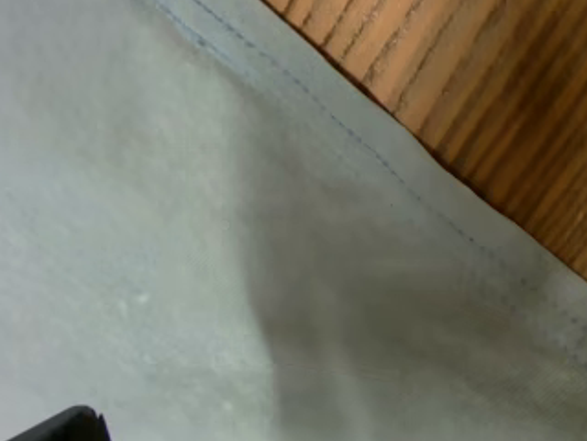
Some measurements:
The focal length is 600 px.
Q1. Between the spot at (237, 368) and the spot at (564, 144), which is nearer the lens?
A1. The spot at (564, 144)

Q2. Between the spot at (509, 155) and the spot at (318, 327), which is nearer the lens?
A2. The spot at (509, 155)

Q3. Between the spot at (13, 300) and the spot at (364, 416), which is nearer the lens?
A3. The spot at (364, 416)

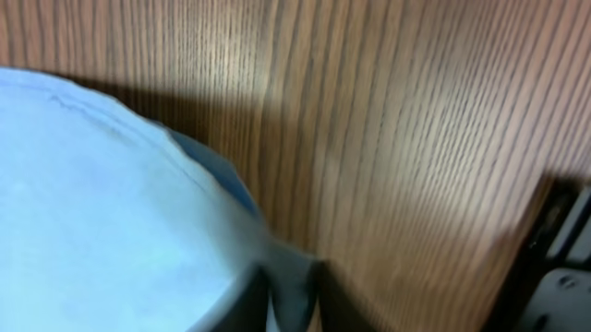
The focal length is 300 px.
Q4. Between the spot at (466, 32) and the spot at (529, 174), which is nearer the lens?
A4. The spot at (466, 32)

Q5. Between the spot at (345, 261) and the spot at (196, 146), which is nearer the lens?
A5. The spot at (196, 146)

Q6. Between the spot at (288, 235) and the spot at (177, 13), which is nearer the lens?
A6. The spot at (177, 13)

